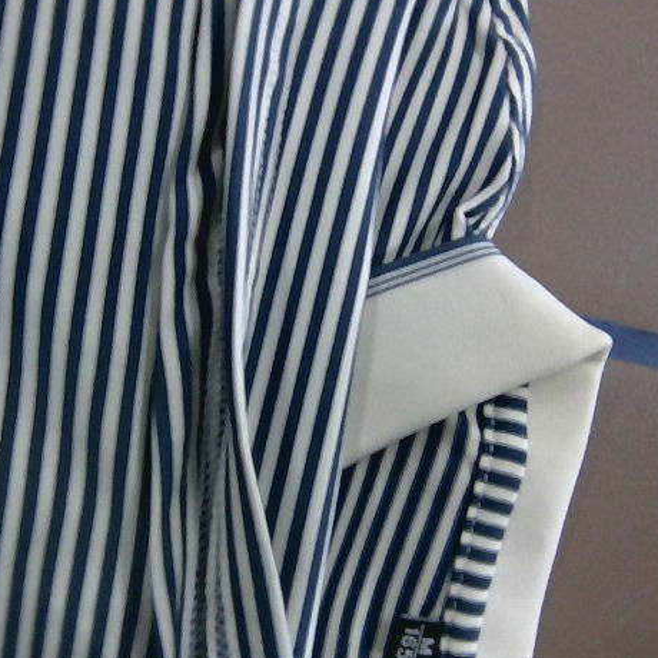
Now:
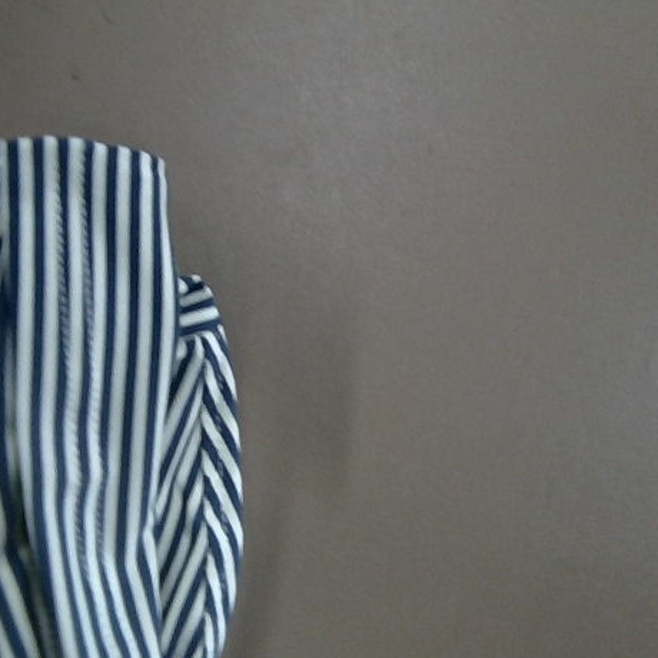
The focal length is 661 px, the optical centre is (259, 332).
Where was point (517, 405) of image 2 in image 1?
out of view
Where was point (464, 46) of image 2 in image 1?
out of view
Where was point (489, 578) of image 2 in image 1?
out of view
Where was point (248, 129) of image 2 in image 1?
out of view
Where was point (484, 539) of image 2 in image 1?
out of view
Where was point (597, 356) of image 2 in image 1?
out of view
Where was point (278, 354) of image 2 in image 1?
out of view
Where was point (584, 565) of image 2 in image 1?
out of view
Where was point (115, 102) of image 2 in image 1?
out of view
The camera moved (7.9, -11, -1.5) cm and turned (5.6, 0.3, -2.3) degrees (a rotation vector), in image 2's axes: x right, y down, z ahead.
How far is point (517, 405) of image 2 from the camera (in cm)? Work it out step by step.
Match in image 1: out of view, so can't triangulate
Depth by eye ~ 23.2 cm
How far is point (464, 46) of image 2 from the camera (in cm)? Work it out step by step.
Match in image 1: out of view, so can't triangulate
Depth by eye ~ 23.7 cm
